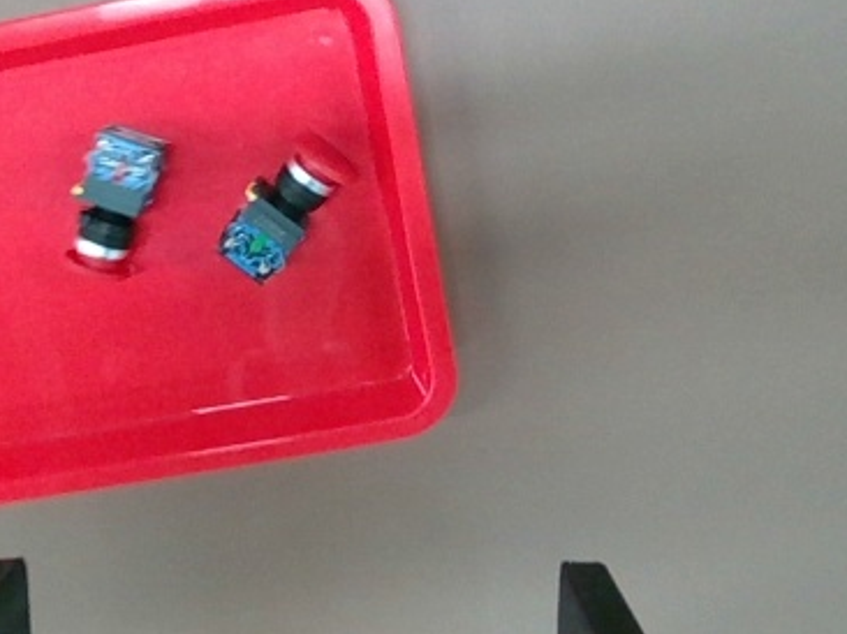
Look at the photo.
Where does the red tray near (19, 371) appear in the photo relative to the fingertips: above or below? Above
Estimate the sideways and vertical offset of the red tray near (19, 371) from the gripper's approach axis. 18.9 centimeters to the left; 4.7 centimeters down
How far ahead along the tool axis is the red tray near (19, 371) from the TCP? Approx. 36.3 centimeters
